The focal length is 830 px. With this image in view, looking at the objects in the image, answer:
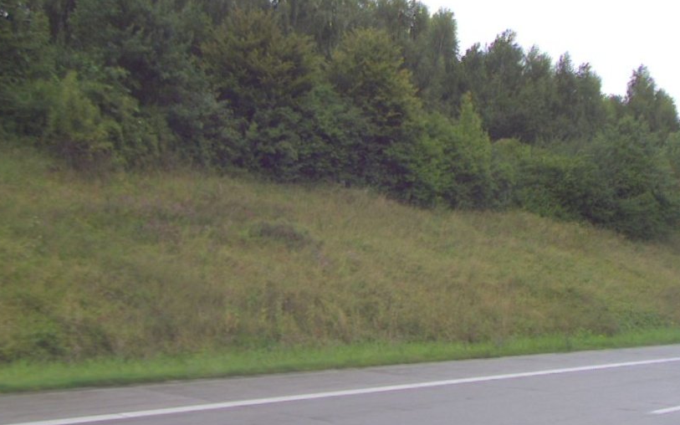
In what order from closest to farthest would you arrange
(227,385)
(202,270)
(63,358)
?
(227,385), (63,358), (202,270)

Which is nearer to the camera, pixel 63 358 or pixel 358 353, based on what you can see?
pixel 63 358

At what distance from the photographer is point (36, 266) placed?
18.5 meters

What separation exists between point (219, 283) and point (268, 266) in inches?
53.3

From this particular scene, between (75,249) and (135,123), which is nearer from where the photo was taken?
(75,249)

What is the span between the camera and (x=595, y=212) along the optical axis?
169 feet

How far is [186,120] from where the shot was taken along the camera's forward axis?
32190 millimetres

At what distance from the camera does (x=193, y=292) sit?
19.9m

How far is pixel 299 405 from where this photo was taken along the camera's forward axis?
416 inches

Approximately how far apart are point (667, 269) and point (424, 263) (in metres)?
20.9

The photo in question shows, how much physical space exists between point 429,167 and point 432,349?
71.1 ft

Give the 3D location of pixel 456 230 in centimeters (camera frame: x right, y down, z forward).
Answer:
(501, 79, 3740)

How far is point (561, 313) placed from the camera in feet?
100

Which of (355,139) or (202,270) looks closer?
(202,270)

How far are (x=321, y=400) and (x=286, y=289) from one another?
10.8m

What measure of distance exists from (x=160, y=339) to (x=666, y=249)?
42.3m

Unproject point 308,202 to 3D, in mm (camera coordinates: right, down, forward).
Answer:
(-1287, -333, 32801)

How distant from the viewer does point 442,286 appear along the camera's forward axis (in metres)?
28.2

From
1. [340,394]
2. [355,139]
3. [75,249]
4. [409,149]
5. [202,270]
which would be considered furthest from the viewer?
[409,149]

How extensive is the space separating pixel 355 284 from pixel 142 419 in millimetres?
16038

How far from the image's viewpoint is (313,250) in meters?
26.8

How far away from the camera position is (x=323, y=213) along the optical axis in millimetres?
32421

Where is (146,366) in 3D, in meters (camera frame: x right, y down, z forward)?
(-3.40, 2.59, 14.17)
